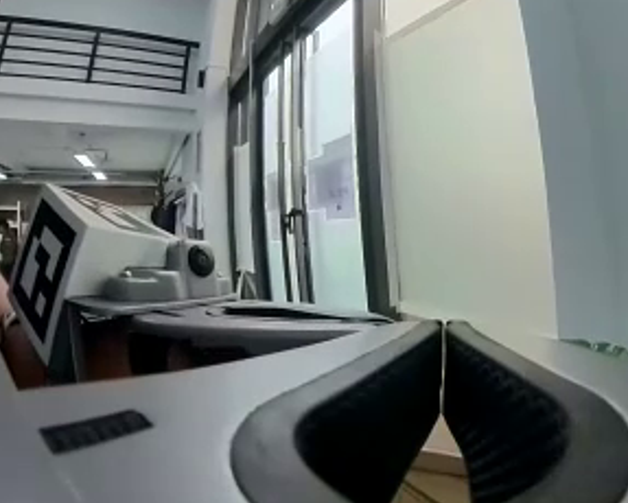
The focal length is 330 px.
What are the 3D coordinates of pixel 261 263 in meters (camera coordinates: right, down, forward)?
(-0.445, 0.105, 3.009)

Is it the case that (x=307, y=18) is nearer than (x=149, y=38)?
Yes

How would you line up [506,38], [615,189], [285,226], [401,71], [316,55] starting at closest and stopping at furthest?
[615,189], [506,38], [401,71], [316,55], [285,226]

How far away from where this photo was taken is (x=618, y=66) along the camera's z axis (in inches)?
12.14

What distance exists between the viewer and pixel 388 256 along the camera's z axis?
1466 millimetres

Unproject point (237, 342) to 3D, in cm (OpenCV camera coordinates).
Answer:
(-3.1, 3.6, 14.1)

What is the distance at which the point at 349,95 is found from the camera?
1598mm

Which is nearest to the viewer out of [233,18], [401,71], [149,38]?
[401,71]

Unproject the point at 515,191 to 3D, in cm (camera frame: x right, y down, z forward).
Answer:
(60.4, -16.7, 86.7)

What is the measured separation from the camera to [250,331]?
5.57 inches

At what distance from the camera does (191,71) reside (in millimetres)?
4581

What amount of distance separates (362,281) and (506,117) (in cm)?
107.7

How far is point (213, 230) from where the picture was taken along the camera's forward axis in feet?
12.744

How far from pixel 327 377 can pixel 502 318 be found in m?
1.122

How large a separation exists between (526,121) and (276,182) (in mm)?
2041

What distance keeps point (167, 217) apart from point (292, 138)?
7.434 feet

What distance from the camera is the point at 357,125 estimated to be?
1.455m

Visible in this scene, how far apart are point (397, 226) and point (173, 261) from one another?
1.305 m

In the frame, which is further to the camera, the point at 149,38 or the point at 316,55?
the point at 149,38

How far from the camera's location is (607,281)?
0.402 meters

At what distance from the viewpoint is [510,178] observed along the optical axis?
871 mm

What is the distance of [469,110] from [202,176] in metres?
3.376
